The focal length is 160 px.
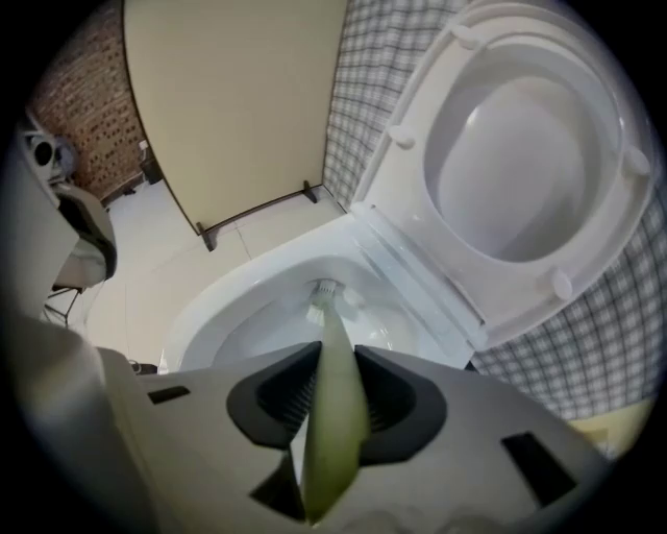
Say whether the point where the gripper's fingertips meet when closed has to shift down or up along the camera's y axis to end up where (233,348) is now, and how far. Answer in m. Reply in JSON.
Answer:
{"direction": "down", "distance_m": 0.127}

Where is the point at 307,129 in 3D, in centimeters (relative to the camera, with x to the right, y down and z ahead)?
(-14.7, -74.8, 70.7)

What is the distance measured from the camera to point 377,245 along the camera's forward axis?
28.7 cm

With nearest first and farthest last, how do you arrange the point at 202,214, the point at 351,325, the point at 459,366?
the point at 459,366, the point at 351,325, the point at 202,214

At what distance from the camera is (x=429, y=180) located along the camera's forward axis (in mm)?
209

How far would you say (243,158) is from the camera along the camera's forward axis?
0.621m

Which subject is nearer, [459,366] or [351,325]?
[459,366]

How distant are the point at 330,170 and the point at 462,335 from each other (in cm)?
103.1

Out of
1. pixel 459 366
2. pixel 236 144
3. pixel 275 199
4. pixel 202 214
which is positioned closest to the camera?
pixel 459 366

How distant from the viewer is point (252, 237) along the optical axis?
797 millimetres

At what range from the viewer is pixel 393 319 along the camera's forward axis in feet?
0.924

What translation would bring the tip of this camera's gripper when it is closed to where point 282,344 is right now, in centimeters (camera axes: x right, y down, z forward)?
(-12.3, 14.8, 25.4)

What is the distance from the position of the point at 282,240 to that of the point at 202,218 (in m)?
0.468

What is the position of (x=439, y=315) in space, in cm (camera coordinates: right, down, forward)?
(17.5, 8.5, 22.7)

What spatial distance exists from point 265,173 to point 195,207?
0.411 meters

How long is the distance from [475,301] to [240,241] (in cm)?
94.7

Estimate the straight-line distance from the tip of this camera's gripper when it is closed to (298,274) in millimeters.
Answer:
189

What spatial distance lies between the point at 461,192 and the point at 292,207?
92.7 cm

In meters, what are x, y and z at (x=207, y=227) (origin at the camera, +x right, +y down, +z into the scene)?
(-0.720, -0.210, 0.740)

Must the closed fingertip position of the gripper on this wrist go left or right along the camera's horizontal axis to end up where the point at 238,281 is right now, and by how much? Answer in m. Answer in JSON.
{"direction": "left", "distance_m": 0.145}

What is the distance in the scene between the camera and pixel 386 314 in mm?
298

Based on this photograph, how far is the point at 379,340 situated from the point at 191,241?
103.2 centimetres

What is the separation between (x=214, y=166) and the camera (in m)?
0.553

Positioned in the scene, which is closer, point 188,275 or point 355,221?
point 355,221

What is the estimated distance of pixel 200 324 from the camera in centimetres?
17.8

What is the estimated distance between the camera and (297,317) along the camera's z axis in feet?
1.249

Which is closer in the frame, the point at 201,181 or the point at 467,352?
the point at 467,352
